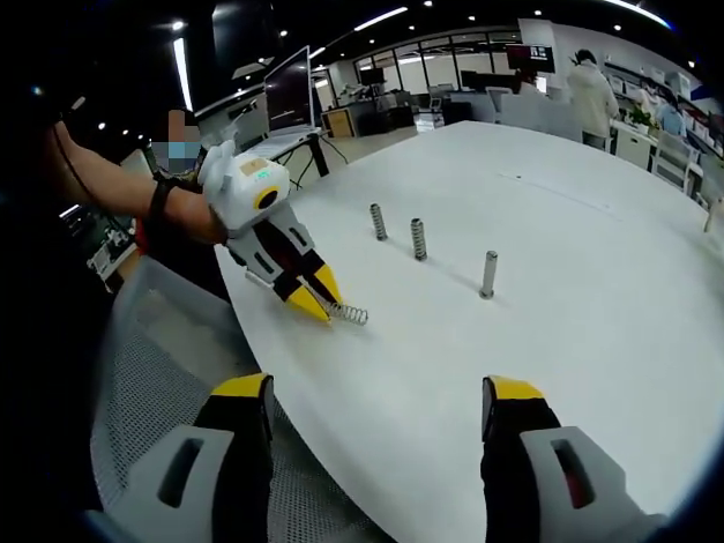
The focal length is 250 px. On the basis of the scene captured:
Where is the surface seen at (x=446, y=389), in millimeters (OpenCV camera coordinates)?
(73, 104, 188)

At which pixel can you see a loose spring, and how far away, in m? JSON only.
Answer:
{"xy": [349, 313], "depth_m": 0.266}

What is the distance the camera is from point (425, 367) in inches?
8.23

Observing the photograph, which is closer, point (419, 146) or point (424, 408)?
point (424, 408)

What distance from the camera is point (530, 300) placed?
0.224m

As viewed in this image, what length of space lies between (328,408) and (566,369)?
23.1 centimetres

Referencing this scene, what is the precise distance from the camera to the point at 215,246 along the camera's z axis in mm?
556

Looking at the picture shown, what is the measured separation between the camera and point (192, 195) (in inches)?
9.18

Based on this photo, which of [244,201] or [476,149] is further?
[476,149]

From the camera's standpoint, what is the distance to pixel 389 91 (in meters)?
4.696

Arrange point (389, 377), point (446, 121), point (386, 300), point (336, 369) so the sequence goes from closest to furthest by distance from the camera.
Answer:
point (389, 377) < point (336, 369) < point (386, 300) < point (446, 121)

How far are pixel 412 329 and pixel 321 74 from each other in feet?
22.523

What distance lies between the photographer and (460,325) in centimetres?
23.2

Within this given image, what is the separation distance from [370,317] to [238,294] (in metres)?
0.238

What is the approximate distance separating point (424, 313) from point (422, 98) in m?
6.335

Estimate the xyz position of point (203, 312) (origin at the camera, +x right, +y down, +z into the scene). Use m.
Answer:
(-0.239, 0.060, 0.309)

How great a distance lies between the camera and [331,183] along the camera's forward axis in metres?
0.633

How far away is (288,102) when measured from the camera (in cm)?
56.8
